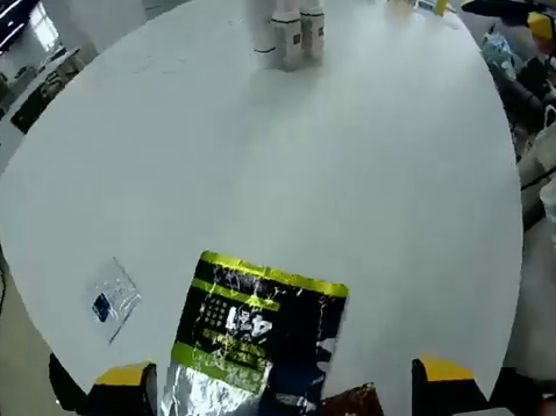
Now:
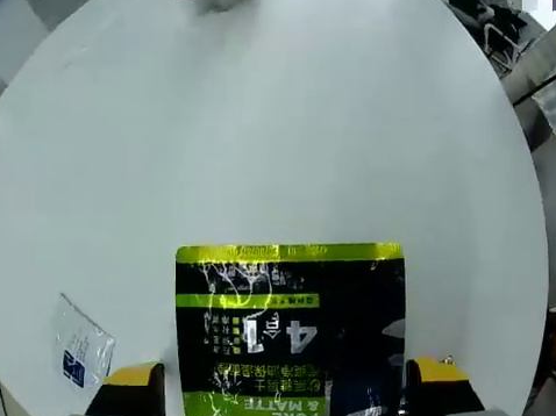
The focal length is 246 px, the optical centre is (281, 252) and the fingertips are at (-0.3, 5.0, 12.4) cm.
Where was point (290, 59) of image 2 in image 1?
[328, 128]
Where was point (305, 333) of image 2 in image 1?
[264, 325]
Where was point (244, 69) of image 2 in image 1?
[291, 128]
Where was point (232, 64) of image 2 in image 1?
[283, 121]
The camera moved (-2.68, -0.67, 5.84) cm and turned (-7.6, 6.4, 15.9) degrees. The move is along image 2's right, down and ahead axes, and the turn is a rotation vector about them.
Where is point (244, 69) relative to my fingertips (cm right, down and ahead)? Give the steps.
In image 1: (291, 128)
Lens distortion: too large to triangulate
Depth by eye ≈ 14.8 cm
Right of the camera ≈ -2.8 cm
Down from the camera ≈ -14.0 cm
Offset = (right, down, depth) - fingertips = (-2.8, -14.0, 14.8) - (-0.3, 5.0, 12.4) = (-2.5, -19.0, 2.4) cm
Between the fingers? no
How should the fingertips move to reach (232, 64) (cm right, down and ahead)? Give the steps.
In image 1: (283, 121)
Lens distortion: too large to triangulate
Depth by eye ≈ 15.0 cm
Right of the camera ≈ -3.9 cm
Down from the camera ≈ -14.9 cm
Offset = (right, down, depth) - fingertips = (-3.9, -14.9, 15.0) - (-0.3, 5.0, 12.4) = (-3.6, -19.9, 2.6) cm
Between the fingers? no
